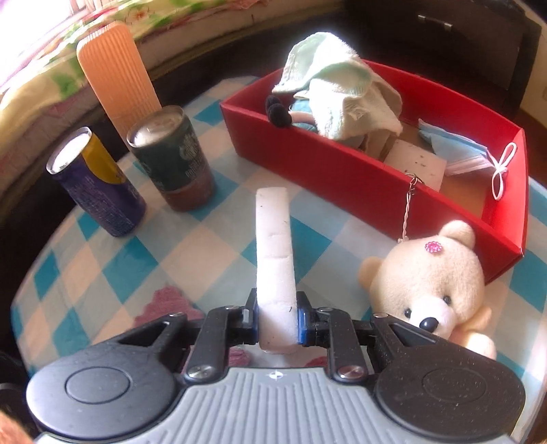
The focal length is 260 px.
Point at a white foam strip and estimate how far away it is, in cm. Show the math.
Pixel: (274, 256)
Endpoints: (256, 271), (294, 269)
Size in the image = √((294 − 256)² + (271 − 269)²) = 38 px
Real size ≈ 1.8 cm
Depth = focal length × real size / size in the image = 260 × 1.8 / 38 = 12.3 cm
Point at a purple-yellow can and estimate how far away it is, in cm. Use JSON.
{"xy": [94, 183], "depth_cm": 17.3}
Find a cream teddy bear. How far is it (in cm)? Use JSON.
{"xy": [430, 283], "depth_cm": 12.4}
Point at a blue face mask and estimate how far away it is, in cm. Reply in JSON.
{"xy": [457, 150], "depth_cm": 20.1}
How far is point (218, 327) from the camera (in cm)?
8.1
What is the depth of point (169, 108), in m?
0.19
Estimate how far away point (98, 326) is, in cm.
19.2
